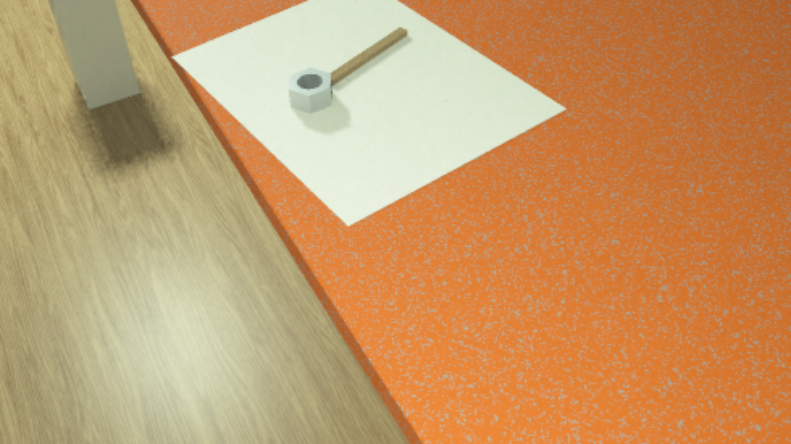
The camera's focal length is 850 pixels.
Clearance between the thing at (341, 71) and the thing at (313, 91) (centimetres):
0.8
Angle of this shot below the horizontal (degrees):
45
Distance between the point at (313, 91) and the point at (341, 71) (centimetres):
5.7
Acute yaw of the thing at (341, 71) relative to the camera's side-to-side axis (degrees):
49
